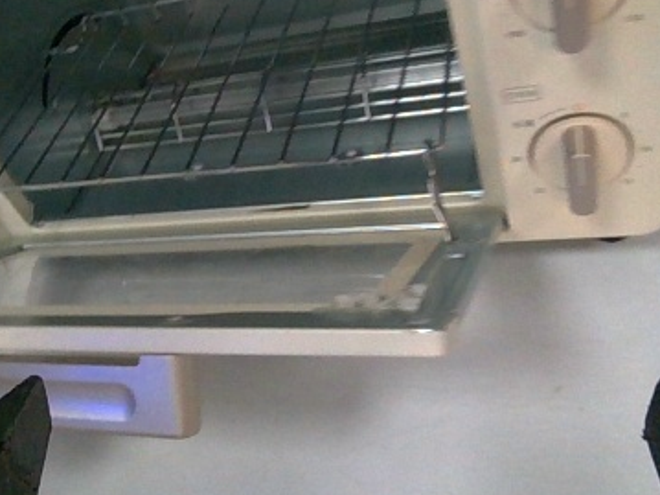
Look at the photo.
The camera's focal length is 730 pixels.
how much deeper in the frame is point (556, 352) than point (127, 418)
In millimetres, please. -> 81mm
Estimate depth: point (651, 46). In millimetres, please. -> 249mm
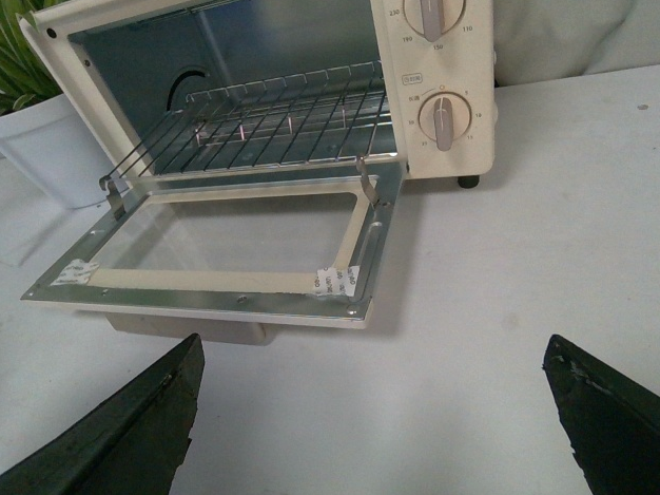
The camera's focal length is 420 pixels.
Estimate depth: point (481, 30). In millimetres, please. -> 253mm
